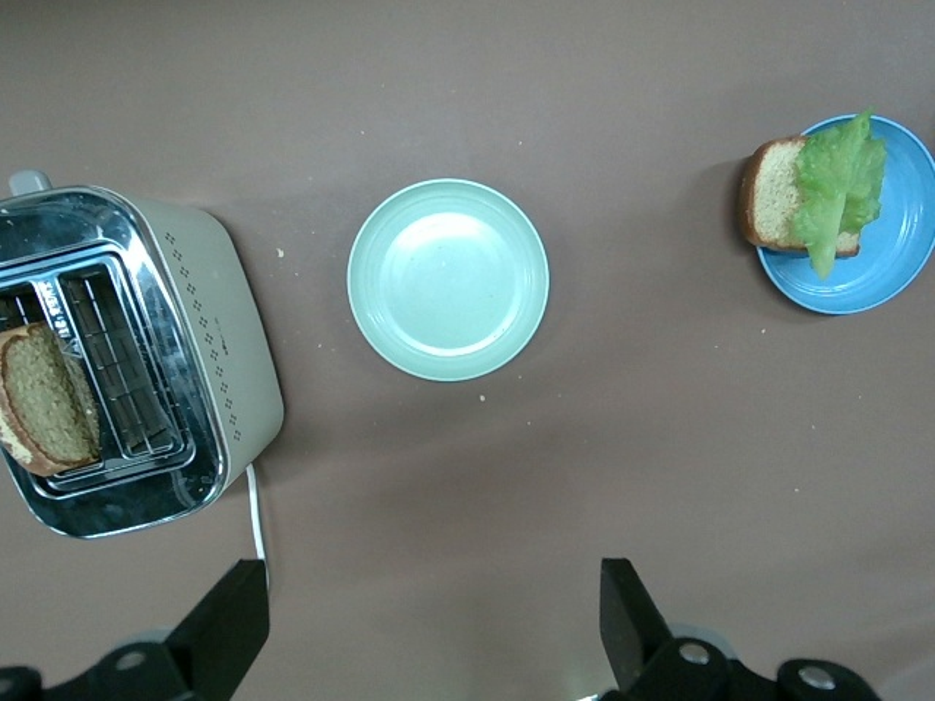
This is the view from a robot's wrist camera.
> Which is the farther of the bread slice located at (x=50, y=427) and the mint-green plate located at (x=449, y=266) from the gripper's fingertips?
The mint-green plate
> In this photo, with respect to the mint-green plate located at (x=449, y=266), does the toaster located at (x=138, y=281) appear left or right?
Left
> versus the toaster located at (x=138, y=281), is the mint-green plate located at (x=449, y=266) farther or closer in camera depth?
Farther
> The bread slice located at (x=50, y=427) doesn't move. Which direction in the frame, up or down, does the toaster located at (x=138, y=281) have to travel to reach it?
Down
